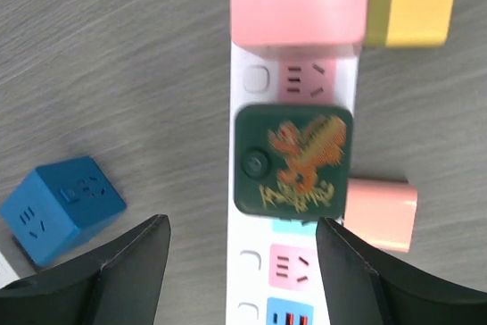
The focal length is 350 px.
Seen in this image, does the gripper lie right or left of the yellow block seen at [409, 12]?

left

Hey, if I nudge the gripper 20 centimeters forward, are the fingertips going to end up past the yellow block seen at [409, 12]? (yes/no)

yes

